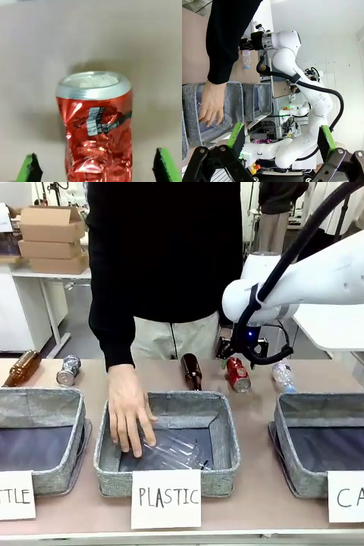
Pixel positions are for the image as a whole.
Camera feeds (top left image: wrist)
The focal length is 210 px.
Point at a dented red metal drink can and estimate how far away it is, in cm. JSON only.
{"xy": [95, 144], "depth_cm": 13.0}
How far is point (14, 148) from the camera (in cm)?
18.8
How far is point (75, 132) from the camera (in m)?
0.128
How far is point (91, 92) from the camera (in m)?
0.120
